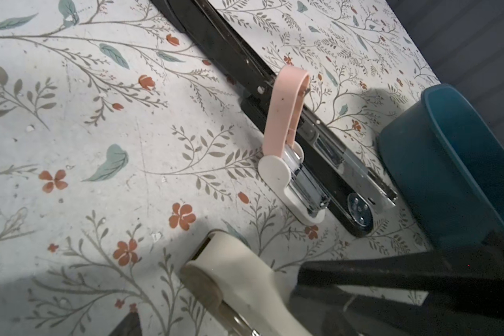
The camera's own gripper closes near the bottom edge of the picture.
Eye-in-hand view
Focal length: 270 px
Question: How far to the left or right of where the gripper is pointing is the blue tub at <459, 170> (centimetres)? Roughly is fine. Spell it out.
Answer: Right: twenty-one centimetres

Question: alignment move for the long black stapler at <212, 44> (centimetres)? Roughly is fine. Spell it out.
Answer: Left: one centimetre, then up: eight centimetres

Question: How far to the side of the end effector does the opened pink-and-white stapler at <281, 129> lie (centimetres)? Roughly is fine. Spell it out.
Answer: Right: three centimetres

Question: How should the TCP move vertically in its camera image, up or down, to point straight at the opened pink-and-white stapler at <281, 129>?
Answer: Up

